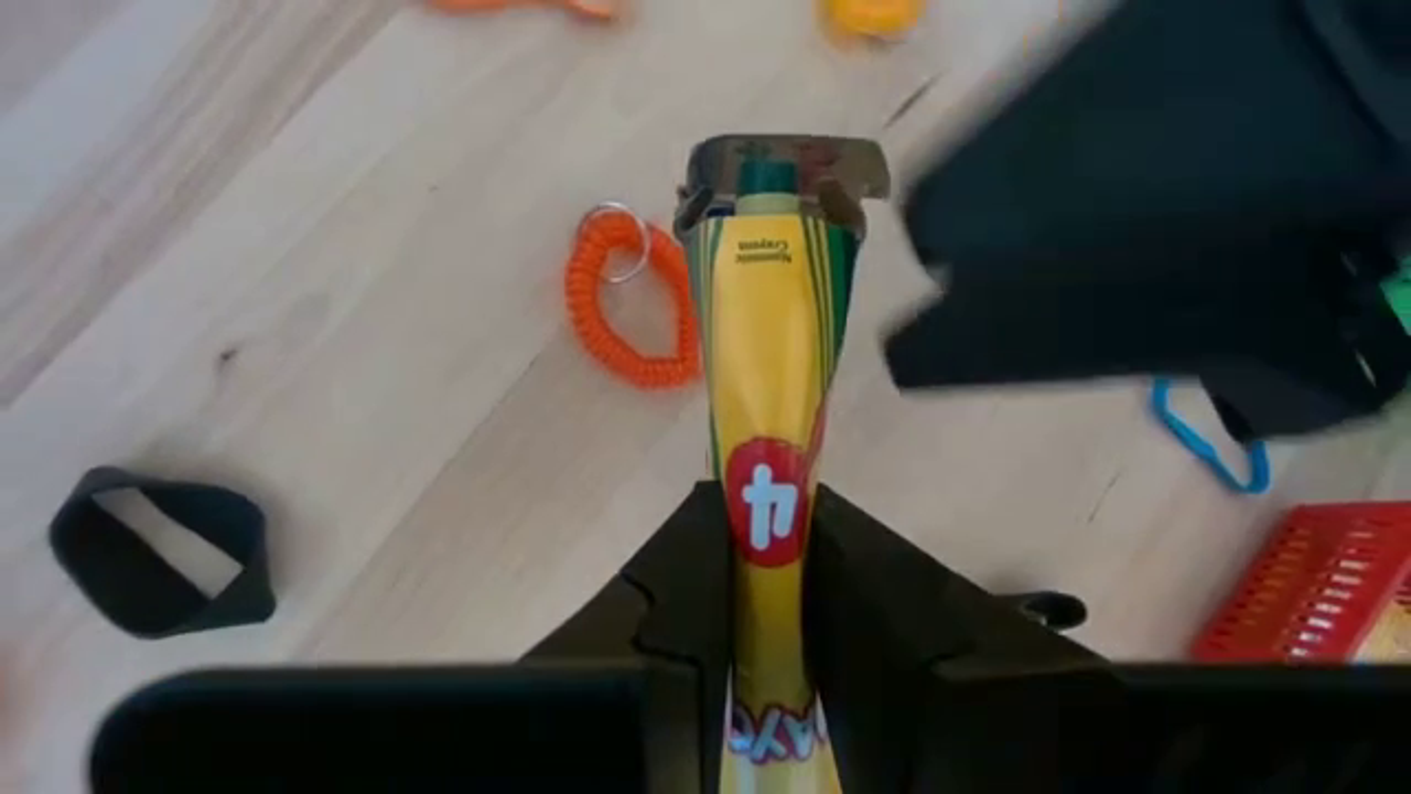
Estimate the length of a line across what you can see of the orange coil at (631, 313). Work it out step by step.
True size ≈ 5.6 cm
Opposite edges: (615, 206), (642, 387)
Size in the image = √((642 − 615)² + (387 − 206)²) = 183 px
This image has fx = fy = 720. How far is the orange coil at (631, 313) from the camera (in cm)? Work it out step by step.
Distance = focal length × true size / size in the image = 720 × 5.6 / 183 = 22.0 cm
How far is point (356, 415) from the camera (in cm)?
20.6
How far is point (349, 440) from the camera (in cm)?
20.5
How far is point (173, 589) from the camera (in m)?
0.189
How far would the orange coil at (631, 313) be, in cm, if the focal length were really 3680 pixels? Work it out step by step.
Distance = focal length × true size / size in the image = 3680 × 5.6 / 183 = 112.6 cm
